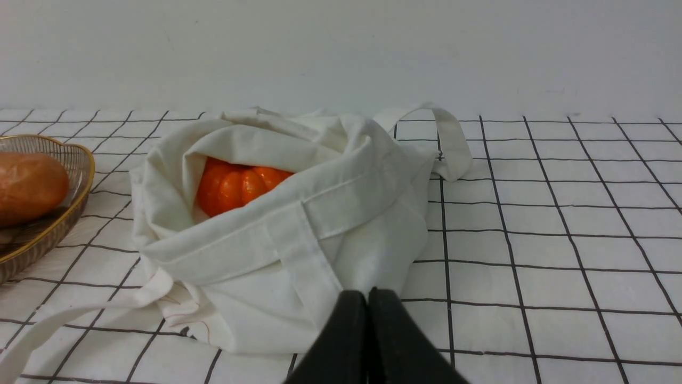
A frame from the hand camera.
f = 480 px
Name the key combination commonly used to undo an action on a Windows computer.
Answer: Ctrl+Z
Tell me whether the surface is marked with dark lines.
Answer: Yes, dark lines form a grid across it.
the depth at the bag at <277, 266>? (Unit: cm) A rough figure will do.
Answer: 28
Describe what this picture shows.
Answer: An open white cloth bag with a bright orange-red object inside sits on a white surface with a black grid, with a basket holding a brownish-orange item at the left and dark gripper fingers at the bottom.
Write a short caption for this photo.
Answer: A white fabric bag holding a bright orange-red item on a grid-lined tabletop.
